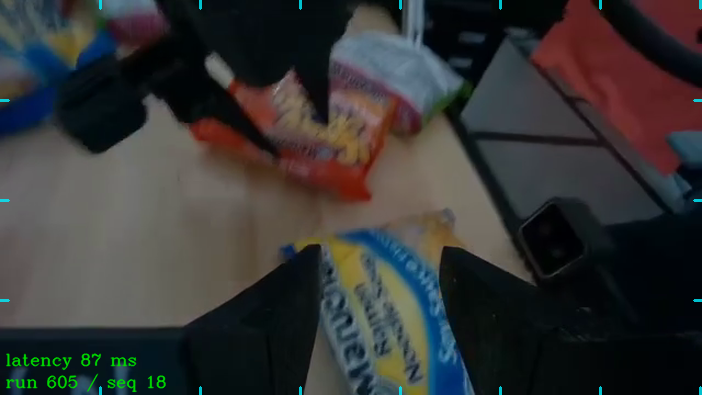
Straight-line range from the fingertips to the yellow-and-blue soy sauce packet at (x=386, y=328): 85 mm.
